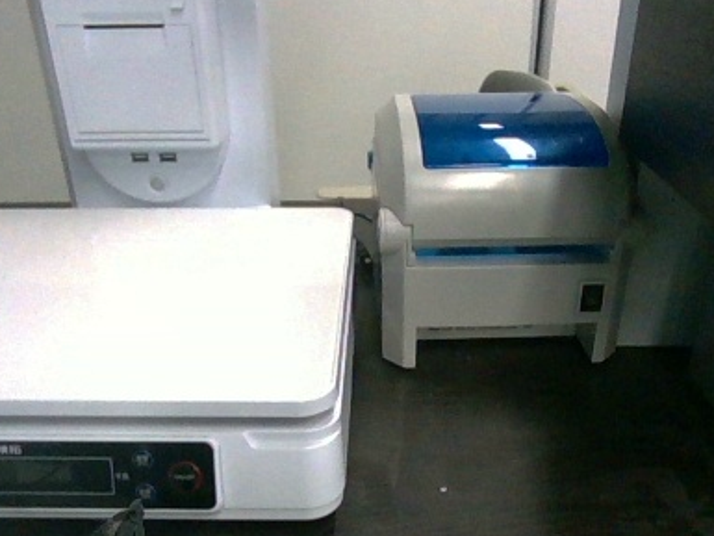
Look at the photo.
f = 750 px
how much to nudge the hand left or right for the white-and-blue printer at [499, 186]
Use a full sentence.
To be in line with the white-and-blue printer at [499, 186], the fingertips should slide 6.9 cm to the right.
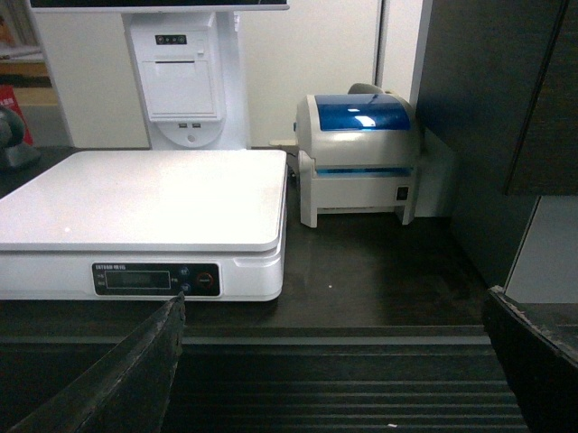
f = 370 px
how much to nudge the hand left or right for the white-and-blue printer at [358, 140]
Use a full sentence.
To be in line with the white-and-blue printer at [358, 140], the fingertips should slide 6.9 cm to the right.
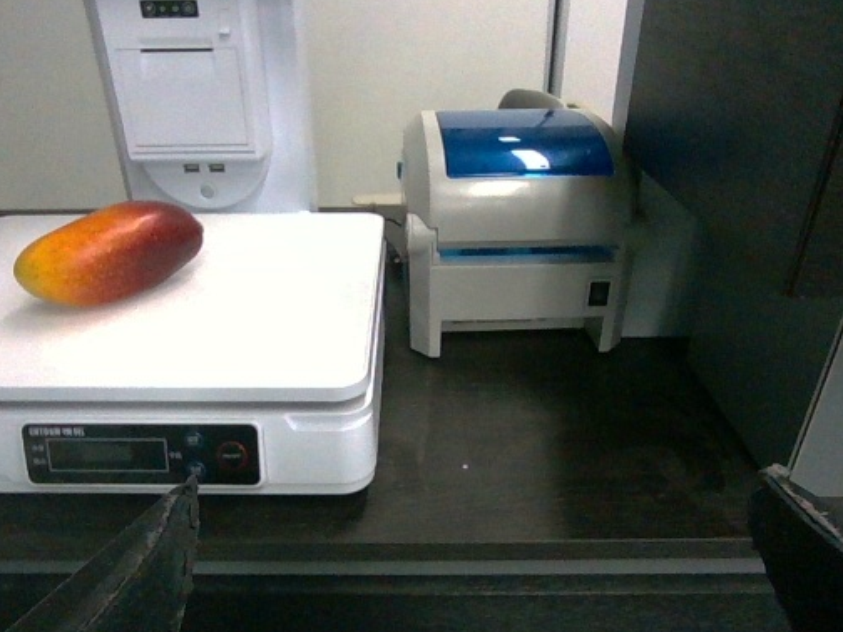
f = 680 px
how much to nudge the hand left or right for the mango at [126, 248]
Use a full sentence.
To be in line with the mango at [126, 248], the fingertips should slide 18.8 cm to the left.
